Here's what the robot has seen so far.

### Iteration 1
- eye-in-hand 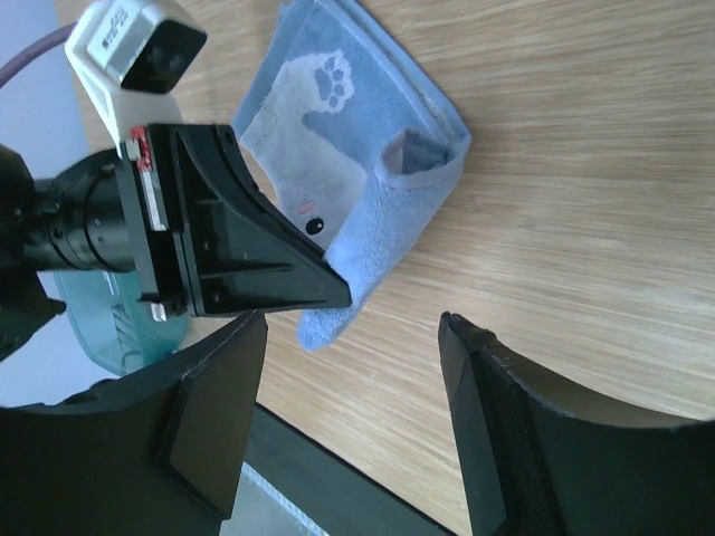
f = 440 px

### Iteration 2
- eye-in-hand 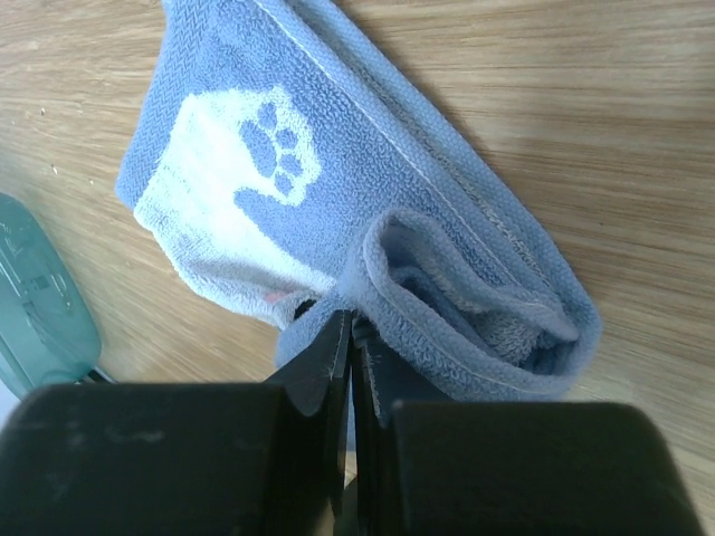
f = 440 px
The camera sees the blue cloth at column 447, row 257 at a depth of 11.9 centimeters.
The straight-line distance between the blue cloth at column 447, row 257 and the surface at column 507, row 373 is 3.4 centimeters.
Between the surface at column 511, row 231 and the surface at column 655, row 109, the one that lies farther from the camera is the surface at column 511, row 231.
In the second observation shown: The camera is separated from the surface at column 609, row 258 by 10.7 centimeters.
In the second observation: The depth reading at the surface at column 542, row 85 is 10.0 centimeters.
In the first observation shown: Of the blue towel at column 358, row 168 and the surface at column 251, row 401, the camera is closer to the surface at column 251, row 401.
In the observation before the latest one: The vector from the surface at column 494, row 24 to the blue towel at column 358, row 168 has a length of 11.0 centimeters.
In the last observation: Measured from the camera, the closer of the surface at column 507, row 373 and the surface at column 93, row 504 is the surface at column 93, row 504.
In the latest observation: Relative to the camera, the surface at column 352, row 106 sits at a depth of 12.4 centimeters.
